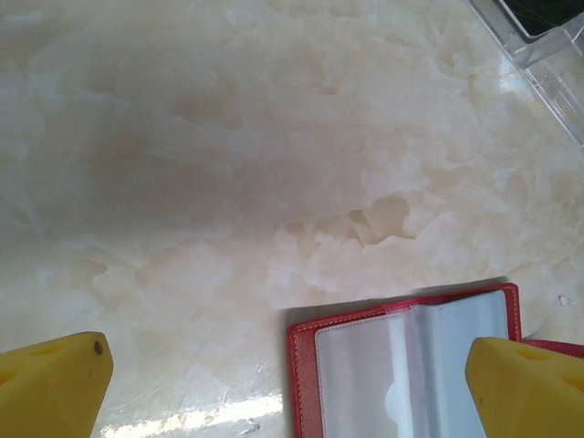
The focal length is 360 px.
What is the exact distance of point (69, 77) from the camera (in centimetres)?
15.3

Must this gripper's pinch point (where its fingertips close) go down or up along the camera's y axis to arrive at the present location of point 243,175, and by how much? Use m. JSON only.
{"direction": "up", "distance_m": 0.057}

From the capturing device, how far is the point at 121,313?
0.159 m

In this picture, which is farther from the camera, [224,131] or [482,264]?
[482,264]

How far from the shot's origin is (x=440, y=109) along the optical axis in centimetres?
21.7

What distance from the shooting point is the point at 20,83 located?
14.8cm

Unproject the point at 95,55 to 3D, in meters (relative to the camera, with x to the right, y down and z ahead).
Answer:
(-0.084, -0.074, 0.157)

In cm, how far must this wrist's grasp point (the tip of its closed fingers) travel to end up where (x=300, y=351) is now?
9.0

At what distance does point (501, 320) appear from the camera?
0.223 metres

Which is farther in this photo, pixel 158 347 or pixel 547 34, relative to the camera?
pixel 547 34

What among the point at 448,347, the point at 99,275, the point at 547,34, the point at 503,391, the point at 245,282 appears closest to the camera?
the point at 503,391

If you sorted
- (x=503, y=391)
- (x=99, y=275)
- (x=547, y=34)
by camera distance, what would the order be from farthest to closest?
(x=547, y=34) → (x=99, y=275) → (x=503, y=391)

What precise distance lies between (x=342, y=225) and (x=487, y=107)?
0.130 meters

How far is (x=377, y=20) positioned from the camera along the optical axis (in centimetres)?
20.4

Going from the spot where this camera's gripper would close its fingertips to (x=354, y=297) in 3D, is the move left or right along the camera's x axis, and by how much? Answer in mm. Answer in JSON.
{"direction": "right", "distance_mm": 37}

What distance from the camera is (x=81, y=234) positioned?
0.506 feet

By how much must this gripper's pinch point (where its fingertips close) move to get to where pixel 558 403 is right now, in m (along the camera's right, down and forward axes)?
(0.049, -0.001, -0.029)

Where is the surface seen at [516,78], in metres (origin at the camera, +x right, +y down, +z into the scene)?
(0.154, -0.096, 0.238)

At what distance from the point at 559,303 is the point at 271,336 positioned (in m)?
0.211

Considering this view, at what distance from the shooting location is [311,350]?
0.181 metres

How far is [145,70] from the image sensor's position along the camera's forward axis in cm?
16.3

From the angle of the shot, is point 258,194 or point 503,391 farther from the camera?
point 258,194

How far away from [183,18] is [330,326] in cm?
16.7

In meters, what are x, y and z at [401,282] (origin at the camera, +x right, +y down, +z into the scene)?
(0.067, 0.035, 0.207)

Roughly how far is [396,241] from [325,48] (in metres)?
0.113

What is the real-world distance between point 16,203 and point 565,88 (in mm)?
337

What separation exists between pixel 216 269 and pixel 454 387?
156mm
